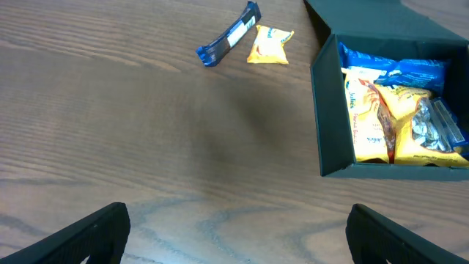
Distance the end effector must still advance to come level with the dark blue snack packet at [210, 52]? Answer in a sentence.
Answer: Counting only the direction the gripper points, the dark blue snack packet at [210, 52] is ahead of the jaw tips by 29.9 cm.
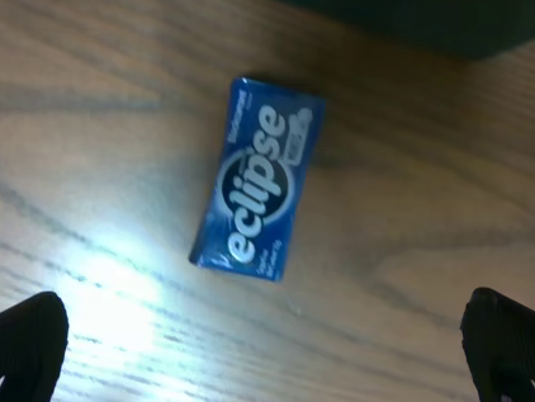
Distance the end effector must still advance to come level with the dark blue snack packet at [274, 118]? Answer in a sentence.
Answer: Counting only the direction the gripper points, the dark blue snack packet at [274, 118] is ahead of the jaw tips by 8.5 cm.
